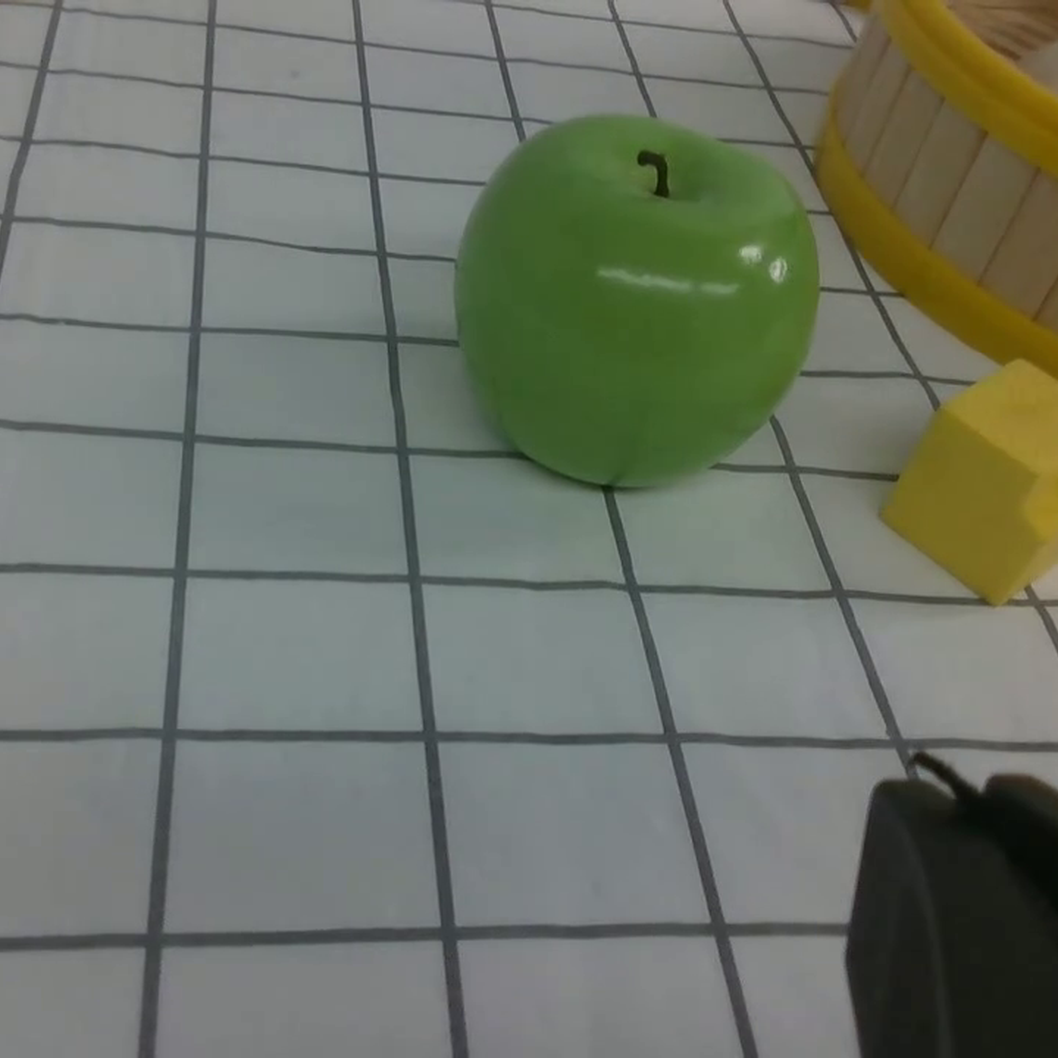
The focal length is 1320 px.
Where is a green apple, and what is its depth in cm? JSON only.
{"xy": [639, 259], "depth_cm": 25.9}
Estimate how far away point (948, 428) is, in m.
0.290
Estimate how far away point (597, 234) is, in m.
0.260
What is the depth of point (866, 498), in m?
0.317
